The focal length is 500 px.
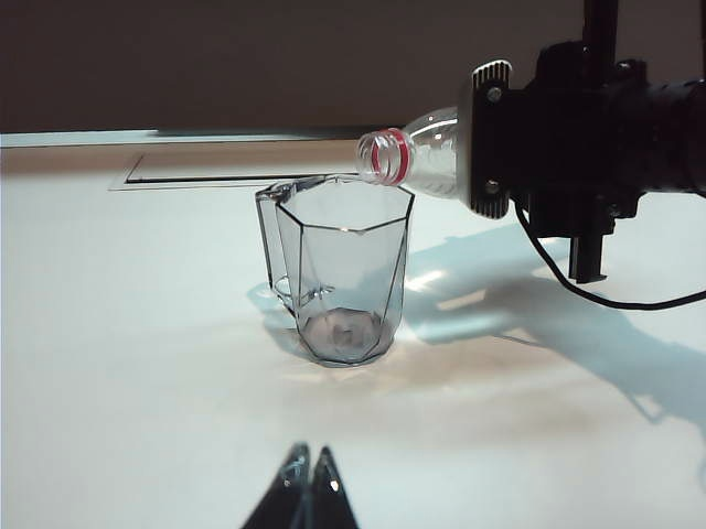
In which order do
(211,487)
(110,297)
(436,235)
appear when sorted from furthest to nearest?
(436,235) → (110,297) → (211,487)

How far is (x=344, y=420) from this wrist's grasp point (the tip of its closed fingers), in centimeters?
20.6

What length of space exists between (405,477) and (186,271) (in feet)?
0.870

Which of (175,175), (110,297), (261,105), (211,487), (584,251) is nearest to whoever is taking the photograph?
(211,487)

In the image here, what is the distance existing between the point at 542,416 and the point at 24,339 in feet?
1.152

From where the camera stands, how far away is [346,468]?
10.50 inches

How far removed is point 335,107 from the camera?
0.717 metres

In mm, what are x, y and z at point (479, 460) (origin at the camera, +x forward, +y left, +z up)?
(272, -63, -105)

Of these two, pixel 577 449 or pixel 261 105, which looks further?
pixel 261 105

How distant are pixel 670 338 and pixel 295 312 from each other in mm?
267

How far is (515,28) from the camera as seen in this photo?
26.63 inches

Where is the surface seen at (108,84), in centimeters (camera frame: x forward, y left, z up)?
(67.2, 33.9, 24.3)

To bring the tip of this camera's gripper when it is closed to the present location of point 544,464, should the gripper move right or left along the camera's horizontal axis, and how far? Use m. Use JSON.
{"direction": "right", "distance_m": 0.107}

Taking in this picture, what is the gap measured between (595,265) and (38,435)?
0.345 metres

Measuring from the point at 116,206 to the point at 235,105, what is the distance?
24.4 centimetres

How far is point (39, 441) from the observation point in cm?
28.1

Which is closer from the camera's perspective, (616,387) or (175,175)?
(616,387)

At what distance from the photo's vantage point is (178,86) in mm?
682

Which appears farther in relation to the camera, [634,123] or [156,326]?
[156,326]

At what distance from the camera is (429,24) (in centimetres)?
66.6

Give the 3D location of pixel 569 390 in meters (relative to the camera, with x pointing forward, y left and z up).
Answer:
(0.316, -0.130, -0.079)

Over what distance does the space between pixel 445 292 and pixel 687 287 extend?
7.96 inches

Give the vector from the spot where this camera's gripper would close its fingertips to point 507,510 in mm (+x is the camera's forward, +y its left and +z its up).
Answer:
(152, -81, -83)

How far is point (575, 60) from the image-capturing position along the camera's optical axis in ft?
0.922

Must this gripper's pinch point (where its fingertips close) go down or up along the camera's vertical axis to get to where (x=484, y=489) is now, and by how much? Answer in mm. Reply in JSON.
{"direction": "down", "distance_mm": 77}

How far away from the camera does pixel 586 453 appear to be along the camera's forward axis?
0.276m

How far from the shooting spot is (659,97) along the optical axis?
0.256 metres
